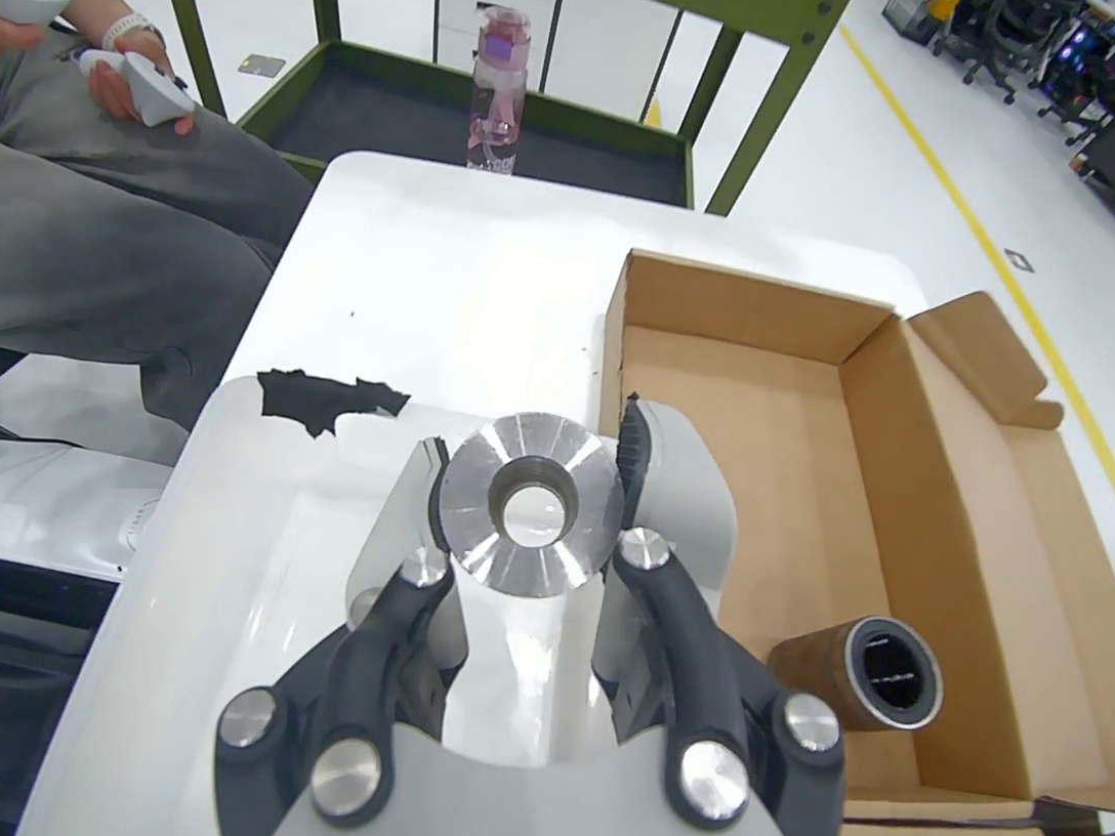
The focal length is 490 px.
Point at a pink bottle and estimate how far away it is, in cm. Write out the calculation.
Pixel: (498, 90)
Opposite edges: (472, 87), (526, 91)
Span in pixels = √((526 − 472)² + (91 − 87)²) = 54 px
Actual span ≈ 7.4 cm
Distance = focal length × actual span ÷ span in pixels = 490 × 7.4 ÷ 54 = 67.1 cm
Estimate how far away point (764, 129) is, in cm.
50.5
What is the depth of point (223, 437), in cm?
22.0
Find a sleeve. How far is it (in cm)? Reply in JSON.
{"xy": [862, 674], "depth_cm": 22.2}
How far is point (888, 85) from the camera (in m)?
2.475
